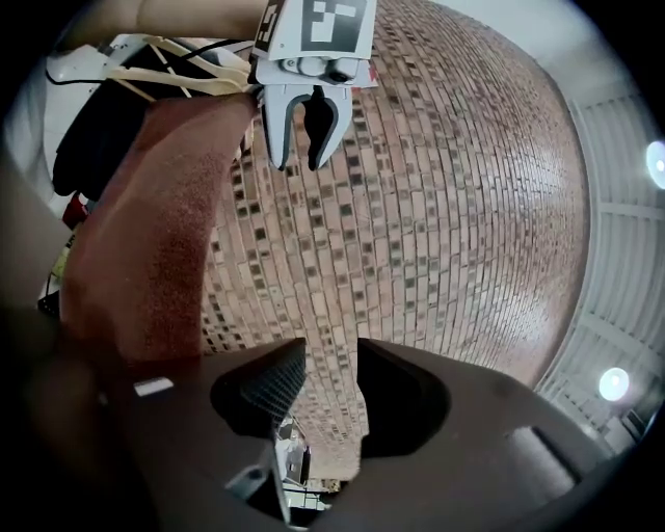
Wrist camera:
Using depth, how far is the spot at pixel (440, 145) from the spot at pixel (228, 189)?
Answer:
37.8 inches
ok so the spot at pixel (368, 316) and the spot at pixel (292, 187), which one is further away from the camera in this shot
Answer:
the spot at pixel (368, 316)
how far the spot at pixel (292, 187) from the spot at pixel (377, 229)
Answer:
15.0 inches
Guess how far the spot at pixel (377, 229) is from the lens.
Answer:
24.1 inches
